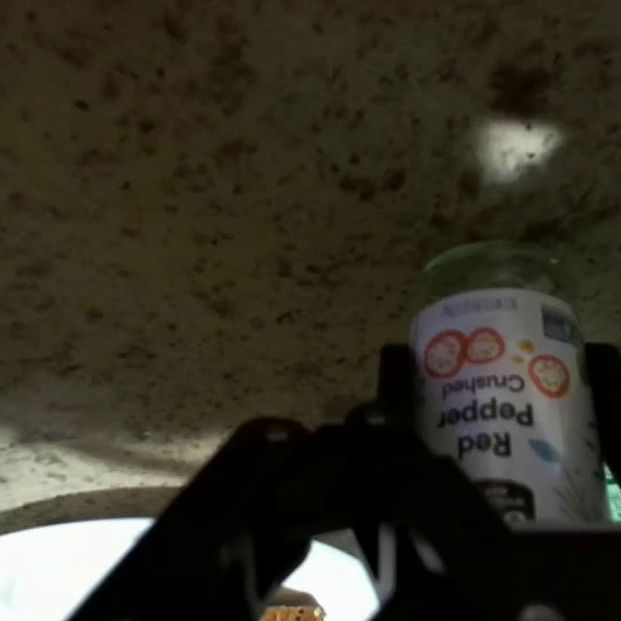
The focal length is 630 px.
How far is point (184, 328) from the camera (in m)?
0.20
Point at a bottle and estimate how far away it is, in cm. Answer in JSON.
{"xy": [505, 419], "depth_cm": 13.3}
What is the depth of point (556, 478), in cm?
12.8
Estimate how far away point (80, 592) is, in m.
0.30
